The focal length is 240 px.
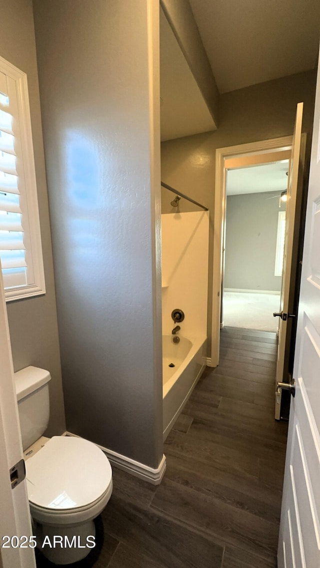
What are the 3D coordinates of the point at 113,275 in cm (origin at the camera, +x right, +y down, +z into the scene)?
(-27, -5, 136)

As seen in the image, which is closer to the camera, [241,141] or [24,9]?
[24,9]

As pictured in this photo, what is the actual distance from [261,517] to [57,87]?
2627mm

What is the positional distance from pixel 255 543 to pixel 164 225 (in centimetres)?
262

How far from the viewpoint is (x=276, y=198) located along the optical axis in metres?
6.16

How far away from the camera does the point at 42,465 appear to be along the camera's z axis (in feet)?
3.71

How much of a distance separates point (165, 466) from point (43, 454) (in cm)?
78

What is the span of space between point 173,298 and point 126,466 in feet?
5.79

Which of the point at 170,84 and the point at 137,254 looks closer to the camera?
the point at 137,254

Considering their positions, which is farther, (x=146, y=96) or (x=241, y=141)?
(x=241, y=141)

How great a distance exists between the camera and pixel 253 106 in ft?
7.27

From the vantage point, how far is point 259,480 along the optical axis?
4.82 feet

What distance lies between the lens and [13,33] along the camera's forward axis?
1251mm

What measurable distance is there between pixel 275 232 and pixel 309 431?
650 centimetres

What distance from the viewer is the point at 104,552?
113cm

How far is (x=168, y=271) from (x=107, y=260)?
1.60 metres

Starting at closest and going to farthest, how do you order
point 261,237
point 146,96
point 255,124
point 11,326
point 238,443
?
point 146,96 → point 11,326 → point 238,443 → point 255,124 → point 261,237

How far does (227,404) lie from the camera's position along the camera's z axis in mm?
2170

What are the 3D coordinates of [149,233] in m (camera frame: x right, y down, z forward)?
(-0.05, -0.26, 1.21)

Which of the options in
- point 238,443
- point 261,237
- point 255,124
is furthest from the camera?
point 261,237

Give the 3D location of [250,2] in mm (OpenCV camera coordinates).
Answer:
(558, -1746, 1462)

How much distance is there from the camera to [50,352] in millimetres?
1575

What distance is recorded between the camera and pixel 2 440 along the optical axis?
1.69 ft
